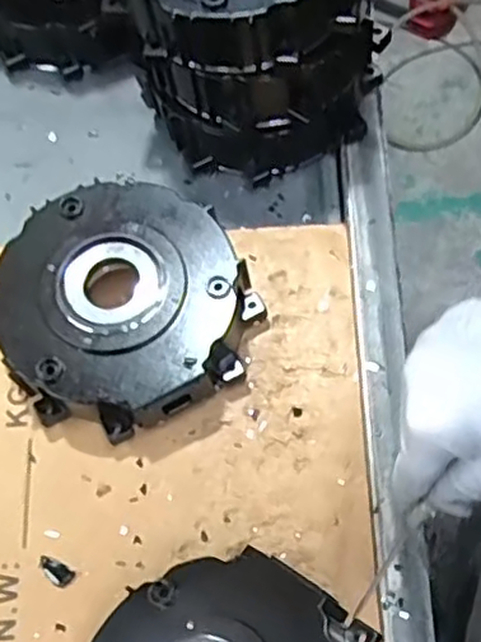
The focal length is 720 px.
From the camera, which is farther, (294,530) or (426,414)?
(294,530)

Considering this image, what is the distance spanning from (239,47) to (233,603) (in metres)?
0.36

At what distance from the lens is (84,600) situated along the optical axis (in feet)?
1.56

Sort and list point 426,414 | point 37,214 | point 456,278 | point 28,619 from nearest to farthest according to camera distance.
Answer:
point 426,414
point 28,619
point 37,214
point 456,278

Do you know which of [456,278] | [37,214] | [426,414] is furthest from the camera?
[456,278]

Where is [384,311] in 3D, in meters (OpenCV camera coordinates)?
(0.112, -0.007, 0.549)

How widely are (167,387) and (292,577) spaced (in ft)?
0.51

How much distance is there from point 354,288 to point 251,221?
0.352ft

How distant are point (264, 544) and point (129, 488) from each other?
0.339 feet

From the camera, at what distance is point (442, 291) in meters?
1.44

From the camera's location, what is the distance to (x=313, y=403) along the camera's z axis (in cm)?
51.6

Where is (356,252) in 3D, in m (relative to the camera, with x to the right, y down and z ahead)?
(0.093, -0.052, 0.574)

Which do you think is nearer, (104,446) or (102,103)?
(104,446)

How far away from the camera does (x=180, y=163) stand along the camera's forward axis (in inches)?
24.66

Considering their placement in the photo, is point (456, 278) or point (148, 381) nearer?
point (148, 381)

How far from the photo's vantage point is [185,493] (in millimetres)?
501

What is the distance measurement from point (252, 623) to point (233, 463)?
14.2cm

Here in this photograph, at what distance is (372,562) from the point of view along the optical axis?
0.46 metres

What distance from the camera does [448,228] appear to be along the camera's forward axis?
1.50m

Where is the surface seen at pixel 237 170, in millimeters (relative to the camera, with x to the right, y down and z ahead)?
(0, -119, 613)

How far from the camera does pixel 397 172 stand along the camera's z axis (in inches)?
62.00

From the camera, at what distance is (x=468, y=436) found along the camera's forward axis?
10.99 inches

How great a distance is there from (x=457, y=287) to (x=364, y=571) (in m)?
1.08
